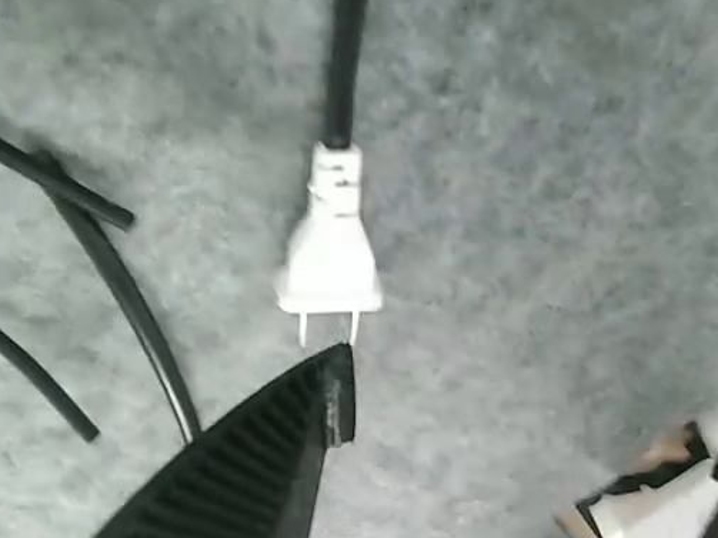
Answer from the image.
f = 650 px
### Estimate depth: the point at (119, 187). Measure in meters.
0.141 m

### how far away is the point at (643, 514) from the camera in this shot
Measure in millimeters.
236 mm

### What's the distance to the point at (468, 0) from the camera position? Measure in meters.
0.124 m

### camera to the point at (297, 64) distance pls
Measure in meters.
0.128 m

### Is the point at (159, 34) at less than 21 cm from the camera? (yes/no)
Yes

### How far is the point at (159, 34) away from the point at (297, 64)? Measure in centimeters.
2.6 cm

